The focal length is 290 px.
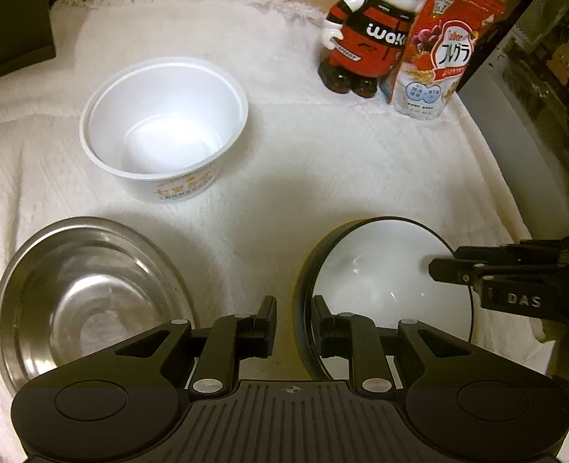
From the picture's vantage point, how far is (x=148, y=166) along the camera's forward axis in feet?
0.884

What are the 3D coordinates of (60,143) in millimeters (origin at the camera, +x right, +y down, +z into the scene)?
(-252, -98, 239)

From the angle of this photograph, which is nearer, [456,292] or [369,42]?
[456,292]

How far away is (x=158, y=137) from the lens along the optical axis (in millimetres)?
283

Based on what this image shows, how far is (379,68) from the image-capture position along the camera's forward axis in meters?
0.324

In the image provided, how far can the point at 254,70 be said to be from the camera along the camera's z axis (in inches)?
13.27

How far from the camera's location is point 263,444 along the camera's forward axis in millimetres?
43

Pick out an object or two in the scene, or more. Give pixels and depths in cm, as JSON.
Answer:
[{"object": "red figurine bottle", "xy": [364, 37], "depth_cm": 28.6}, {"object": "white disposable bowl", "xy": [165, 133], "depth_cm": 28.6}, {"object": "dark green bowl", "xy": [387, 287], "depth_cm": 20.8}, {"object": "steel bowl", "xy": [88, 295], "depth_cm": 20.1}, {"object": "cereal bag", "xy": [437, 68], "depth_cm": 30.8}, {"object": "white cloth", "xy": [329, 164], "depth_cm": 32.3}]

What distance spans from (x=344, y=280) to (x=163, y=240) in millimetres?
163

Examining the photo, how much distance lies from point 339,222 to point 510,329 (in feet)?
0.984

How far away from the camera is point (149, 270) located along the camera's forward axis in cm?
18.7

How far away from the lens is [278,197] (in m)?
0.292

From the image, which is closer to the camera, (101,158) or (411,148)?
(101,158)

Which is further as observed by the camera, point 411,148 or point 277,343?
point 411,148

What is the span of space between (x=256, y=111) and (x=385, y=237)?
0.228 m

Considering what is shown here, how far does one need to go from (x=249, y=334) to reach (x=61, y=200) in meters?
0.264

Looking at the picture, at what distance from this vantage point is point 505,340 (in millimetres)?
285

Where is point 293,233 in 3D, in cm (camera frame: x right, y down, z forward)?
(0.9, 0.2, 28.1)
